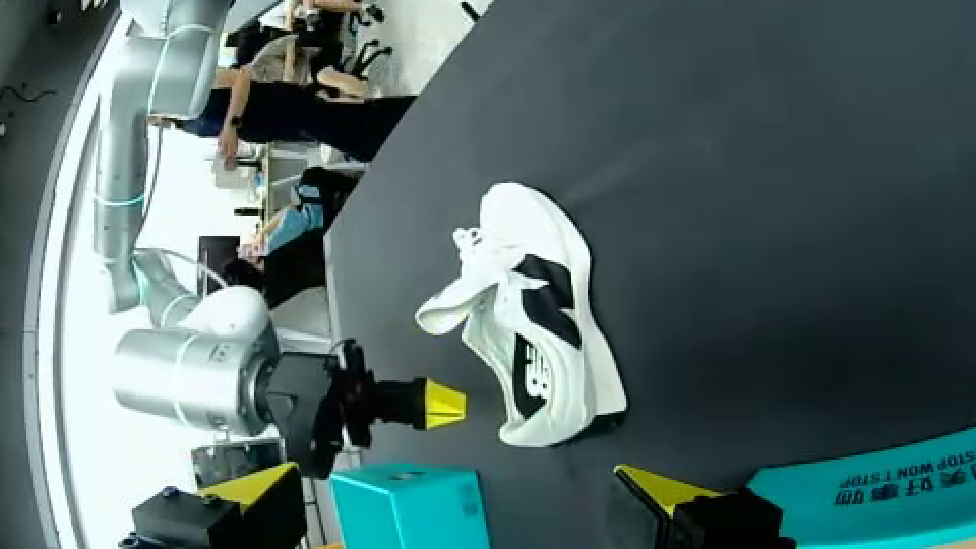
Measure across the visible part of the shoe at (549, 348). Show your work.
Real size: about 23.8 cm
Opposite edges: (464, 230), (598, 416)
Size in the image = sqrt((598 - 464)^2 + (416 - 230)^2) = 229 px
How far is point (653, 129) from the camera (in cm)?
34.5
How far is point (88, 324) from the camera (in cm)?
235.6
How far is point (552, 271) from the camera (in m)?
0.409
